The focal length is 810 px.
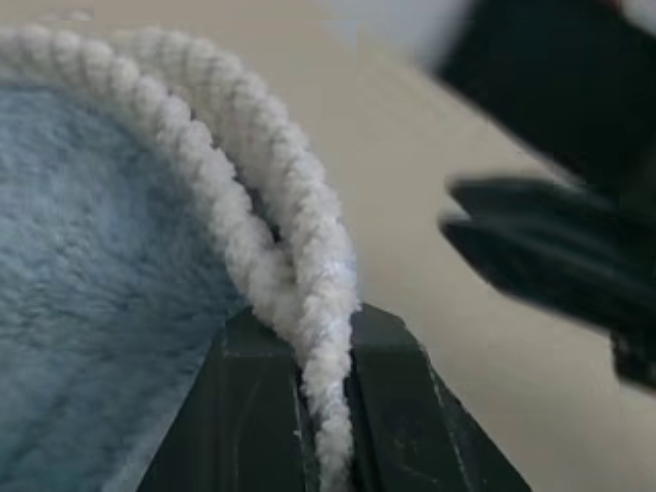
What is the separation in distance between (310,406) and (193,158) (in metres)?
0.034

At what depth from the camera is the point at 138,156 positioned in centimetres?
10.2

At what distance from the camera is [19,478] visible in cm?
10.5

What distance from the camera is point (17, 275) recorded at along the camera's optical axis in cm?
10.5

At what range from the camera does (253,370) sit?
73mm

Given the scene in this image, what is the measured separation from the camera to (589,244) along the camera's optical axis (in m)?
0.240

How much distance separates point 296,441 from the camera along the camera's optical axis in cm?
6.7

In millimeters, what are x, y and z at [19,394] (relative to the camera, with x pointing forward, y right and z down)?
(106, -42, 20)

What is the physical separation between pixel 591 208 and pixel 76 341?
0.182 metres

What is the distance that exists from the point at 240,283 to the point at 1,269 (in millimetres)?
39

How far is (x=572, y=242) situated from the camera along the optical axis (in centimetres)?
24.0

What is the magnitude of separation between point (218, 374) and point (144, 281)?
0.037 metres

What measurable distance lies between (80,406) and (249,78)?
0.049 meters

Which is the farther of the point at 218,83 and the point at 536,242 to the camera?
the point at 536,242

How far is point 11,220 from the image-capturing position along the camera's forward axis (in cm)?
10.5

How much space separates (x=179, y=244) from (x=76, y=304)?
1.6cm

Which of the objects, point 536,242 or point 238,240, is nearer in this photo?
point 238,240

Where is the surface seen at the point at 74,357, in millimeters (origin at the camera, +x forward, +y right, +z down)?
(107, -34, 15)

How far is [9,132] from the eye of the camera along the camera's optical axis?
0.103 meters

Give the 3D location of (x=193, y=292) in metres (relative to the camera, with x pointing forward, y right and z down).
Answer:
(0.106, -0.018, 0.006)
